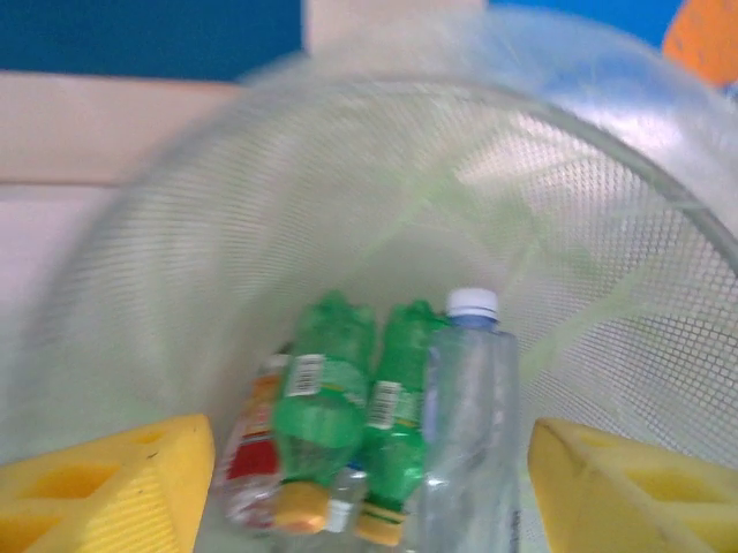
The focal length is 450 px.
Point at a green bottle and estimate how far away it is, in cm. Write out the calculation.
Location: (393, 449)
Endpoints: (368, 418), (420, 425)
Size in pixels = sqrt((420 - 368)^2 + (425 - 418)^2) = 52 px
True size: about 3.4 cm
Depth = focal length * true size / size in pixels = 450 * 3.4 / 52 = 29.4 cm
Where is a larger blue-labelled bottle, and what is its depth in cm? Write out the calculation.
Location: (469, 440)
Endpoints: (423, 420), (517, 421)
Size in pixels = sqrt((517 - 423)^2 + (421 - 420)^2) = 94 px
True size: about 5.7 cm
Depth = focal length * true size / size in pixels = 450 * 5.7 / 94 = 27.3 cm
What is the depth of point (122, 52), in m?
0.34
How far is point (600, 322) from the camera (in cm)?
23.1
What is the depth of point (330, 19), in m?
0.32
